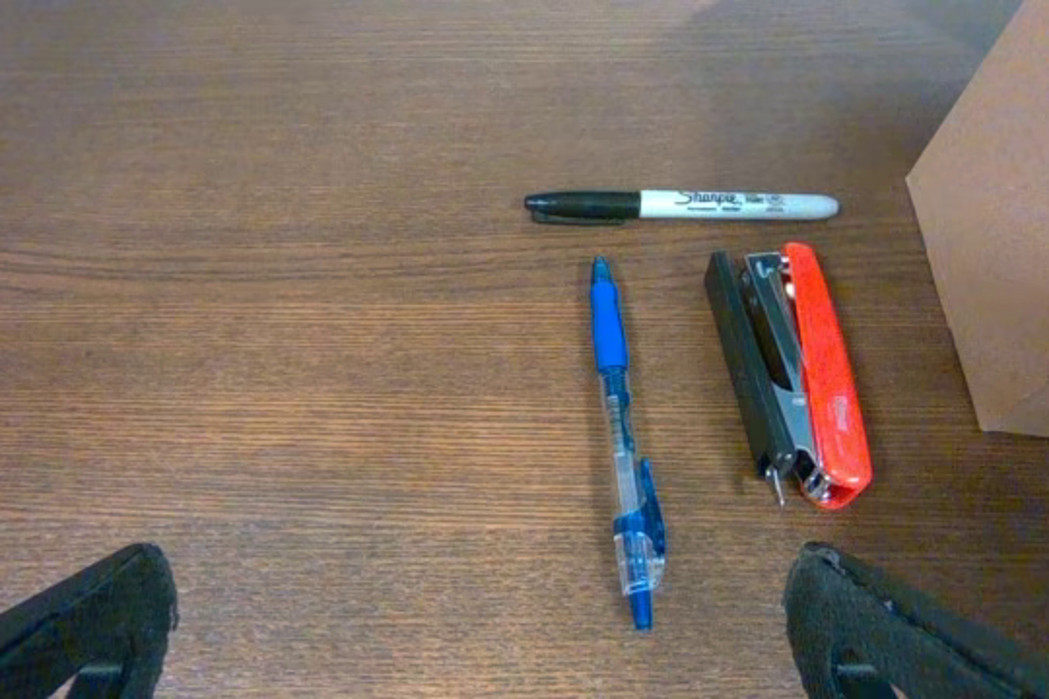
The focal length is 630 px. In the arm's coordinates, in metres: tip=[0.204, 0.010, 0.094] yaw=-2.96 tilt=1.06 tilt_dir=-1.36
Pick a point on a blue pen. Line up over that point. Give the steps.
Blue pen: at (638, 515)
Where the gripper would land: (500, 676)
Offset right in the picture: about 0.044 m
Offset up in the picture: about 0.046 m
Picture right, in the arm's axes = (cos(yaw), sin(yaw)) = (cos(-2.96), sin(-2.96)) = (-0.984, -0.181)
Picture up, in the arm's axes = (-sin(yaw), cos(yaw)) = (0.181, -0.984)
Move = offset right * picture right + offset up * picture up = 0.044 * (-0.984, -0.181) + 0.046 * (0.181, -0.984) = (-0.035, -0.053) m
New position = tip + move = (0.204, 0.010) + (-0.035, -0.053) = (0.169, -0.043) m
Distance to move = sqrt((-0.035)^2 + (-0.053)^2) = 0.064 m
Lined up already (within 0.02 m)? 0.064 >= 0.02, so no
